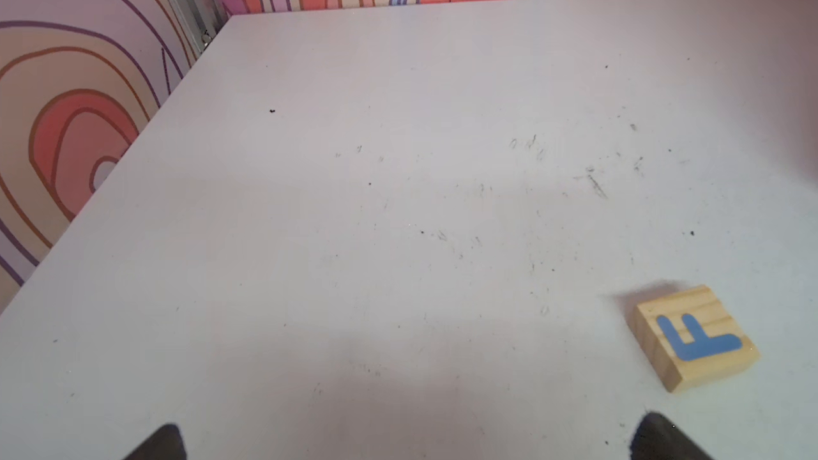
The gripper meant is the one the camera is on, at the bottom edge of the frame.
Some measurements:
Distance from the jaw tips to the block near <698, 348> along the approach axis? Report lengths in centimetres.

5.3 cm

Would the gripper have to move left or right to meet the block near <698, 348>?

right

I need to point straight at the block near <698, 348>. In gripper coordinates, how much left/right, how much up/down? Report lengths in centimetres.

right by 11.0 cm, down by 2.3 cm

